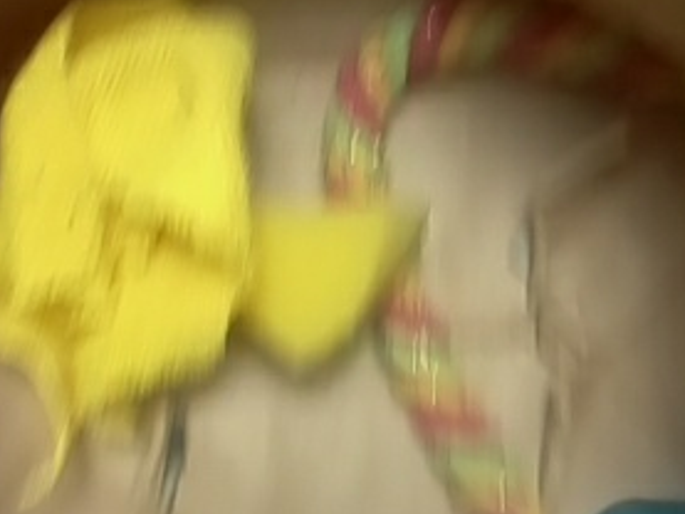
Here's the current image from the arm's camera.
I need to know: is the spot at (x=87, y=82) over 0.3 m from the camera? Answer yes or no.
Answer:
no
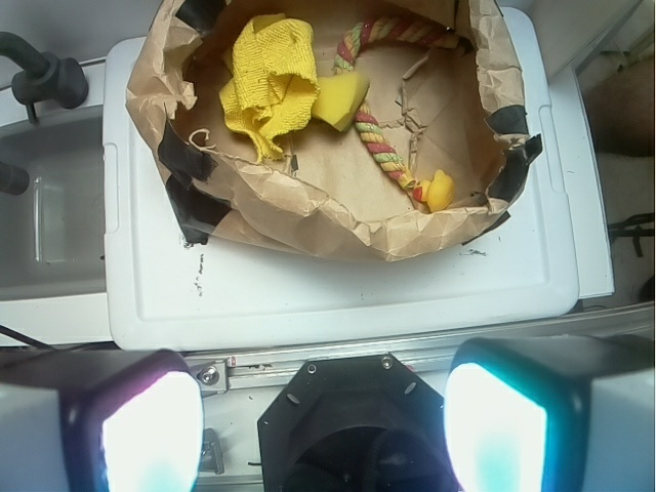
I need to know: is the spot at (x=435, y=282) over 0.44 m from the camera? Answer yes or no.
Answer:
no
